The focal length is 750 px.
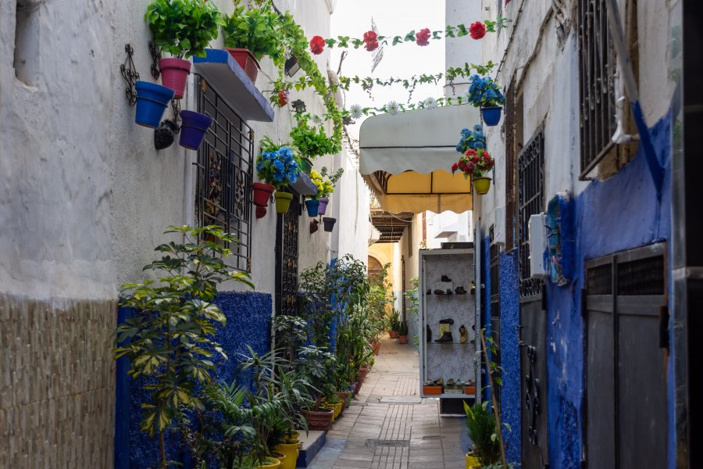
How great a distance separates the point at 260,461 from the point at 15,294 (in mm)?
3727

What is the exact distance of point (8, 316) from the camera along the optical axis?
294cm

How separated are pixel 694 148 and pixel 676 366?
1.47 ft

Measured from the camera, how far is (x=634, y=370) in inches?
101

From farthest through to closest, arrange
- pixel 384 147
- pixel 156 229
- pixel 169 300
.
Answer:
pixel 384 147, pixel 156 229, pixel 169 300

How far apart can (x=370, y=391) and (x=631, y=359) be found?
39.6ft

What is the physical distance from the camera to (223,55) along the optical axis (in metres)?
5.43

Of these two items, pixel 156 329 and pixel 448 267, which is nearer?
pixel 156 329

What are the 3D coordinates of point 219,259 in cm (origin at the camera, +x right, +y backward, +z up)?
(-80, -457, -15)

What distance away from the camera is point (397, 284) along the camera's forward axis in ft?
107

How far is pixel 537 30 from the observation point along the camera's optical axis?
16.6 ft

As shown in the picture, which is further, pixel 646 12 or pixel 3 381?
pixel 3 381

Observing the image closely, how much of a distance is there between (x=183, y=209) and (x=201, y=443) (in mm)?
1615

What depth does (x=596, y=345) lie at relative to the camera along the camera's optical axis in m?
3.22

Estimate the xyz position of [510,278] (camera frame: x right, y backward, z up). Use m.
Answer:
(1.37, -6.48, -0.38)

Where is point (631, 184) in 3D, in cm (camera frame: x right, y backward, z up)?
(98, -264, 17)

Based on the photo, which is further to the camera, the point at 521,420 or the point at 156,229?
the point at 521,420

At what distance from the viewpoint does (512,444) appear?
6.45m

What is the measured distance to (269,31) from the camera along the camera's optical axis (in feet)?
20.1

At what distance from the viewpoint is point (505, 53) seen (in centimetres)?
691

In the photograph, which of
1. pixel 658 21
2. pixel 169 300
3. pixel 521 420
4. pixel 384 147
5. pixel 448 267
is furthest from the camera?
pixel 448 267

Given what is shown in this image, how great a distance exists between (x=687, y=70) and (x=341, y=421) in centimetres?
970

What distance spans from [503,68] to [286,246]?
361 cm
